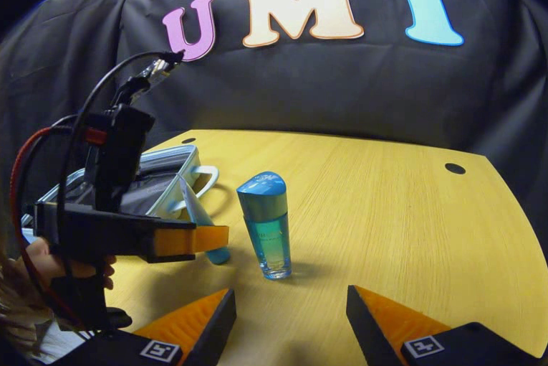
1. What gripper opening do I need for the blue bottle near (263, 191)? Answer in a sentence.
The estimated width of the blue bottle near (263, 191) is 4cm.
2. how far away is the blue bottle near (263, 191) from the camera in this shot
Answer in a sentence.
From the lens, the blue bottle near (263, 191) is about 19cm away.
